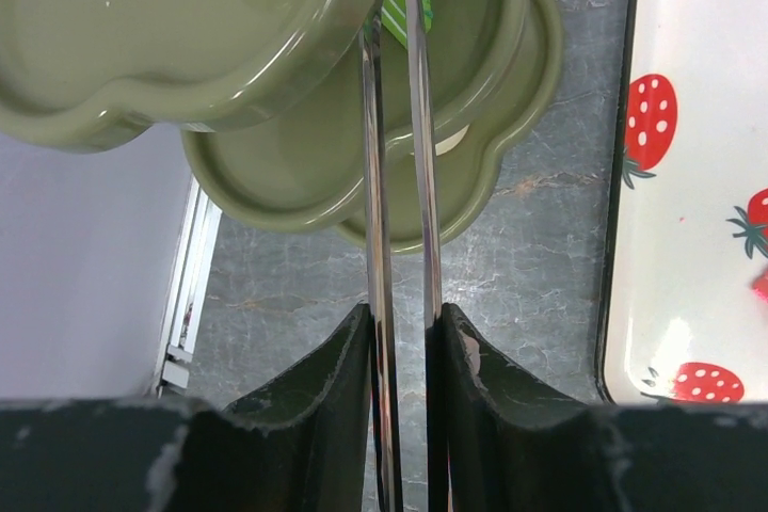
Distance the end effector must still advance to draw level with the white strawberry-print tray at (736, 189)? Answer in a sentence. Along the gripper's pointing direction, the white strawberry-print tray at (736, 189) lies ahead of the fingertips by 6.1in.
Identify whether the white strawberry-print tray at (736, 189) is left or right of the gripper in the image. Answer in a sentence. The lateral correction needed for the white strawberry-print tray at (736, 189) is to the right.
